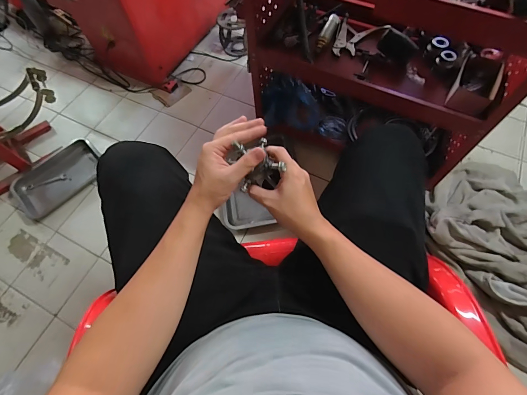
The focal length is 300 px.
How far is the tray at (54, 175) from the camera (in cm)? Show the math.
Edges: (19, 207), (97, 151)
Actual size across the view ≈ 36.6 cm
Size in the image = √((97 − 19)² + (207 − 151)²) = 96 px
Distance = focal length × actual size / size in the image = 300 × 36.6 / 96 = 114.4 cm
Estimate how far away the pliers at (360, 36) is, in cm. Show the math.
Edges: (338, 28), (390, 28)
Actual size across the view ≈ 16.0 cm
Size in the image = 390 − 338 = 52 px
Distance = focal length × actual size / size in the image = 300 × 16.0 / 52 = 92.3 cm
